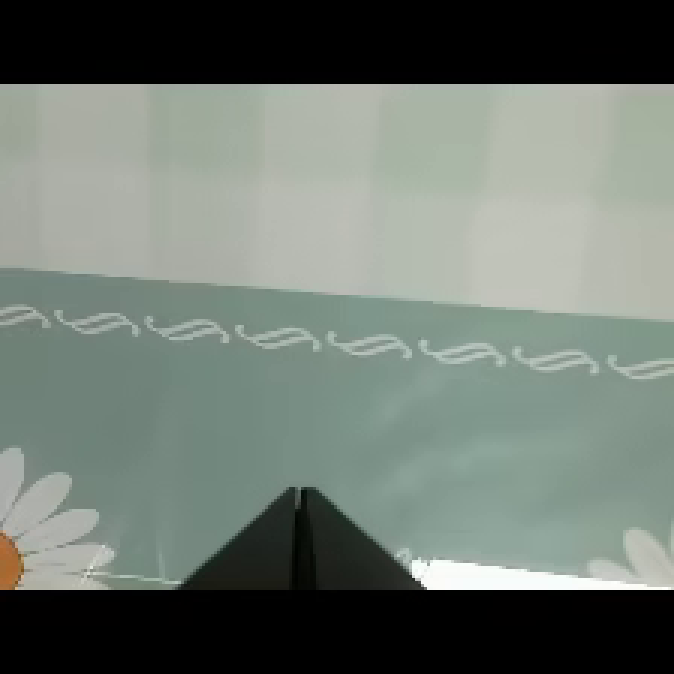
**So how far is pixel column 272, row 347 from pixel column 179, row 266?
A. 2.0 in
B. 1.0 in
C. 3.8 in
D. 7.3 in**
A.

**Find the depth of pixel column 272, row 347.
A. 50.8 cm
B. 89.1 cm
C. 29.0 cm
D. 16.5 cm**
C.

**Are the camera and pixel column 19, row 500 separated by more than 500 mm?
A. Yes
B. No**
B.

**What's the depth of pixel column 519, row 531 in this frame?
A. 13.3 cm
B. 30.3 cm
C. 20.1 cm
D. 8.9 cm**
B.

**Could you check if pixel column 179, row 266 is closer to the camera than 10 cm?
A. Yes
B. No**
B.

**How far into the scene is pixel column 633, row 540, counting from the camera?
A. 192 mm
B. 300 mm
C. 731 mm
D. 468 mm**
B.

